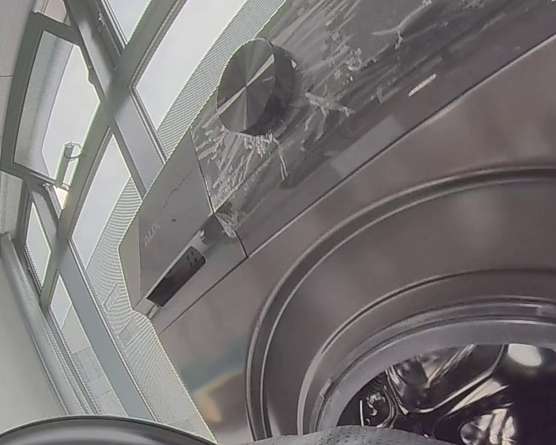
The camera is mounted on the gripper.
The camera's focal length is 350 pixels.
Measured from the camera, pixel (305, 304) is 24.1 centimeters away.
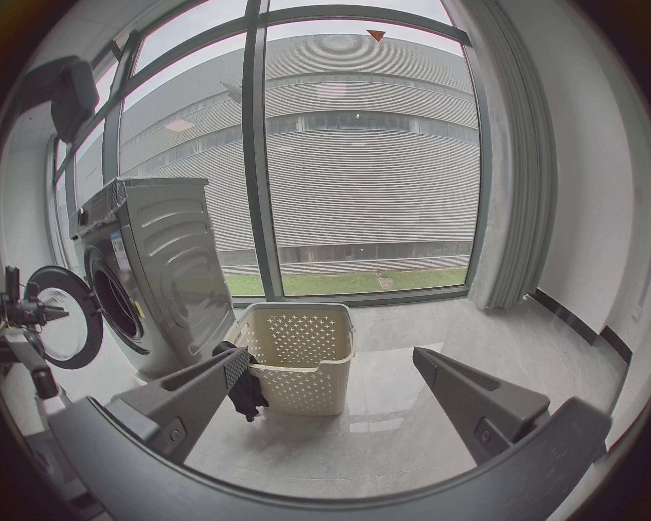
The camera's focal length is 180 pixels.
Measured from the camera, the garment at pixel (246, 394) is 38.6 centimeters away.
